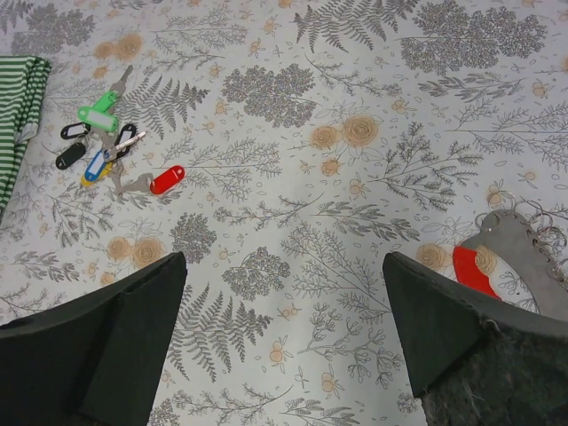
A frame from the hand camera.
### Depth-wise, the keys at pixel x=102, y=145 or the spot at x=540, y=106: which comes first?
spot at x=540, y=106

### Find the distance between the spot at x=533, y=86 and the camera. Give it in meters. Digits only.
0.369

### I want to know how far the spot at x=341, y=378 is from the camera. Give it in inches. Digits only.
13.2

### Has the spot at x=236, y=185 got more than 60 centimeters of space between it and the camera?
no

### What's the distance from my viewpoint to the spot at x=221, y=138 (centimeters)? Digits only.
43.1

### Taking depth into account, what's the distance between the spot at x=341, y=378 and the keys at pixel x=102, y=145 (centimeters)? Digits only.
41.3

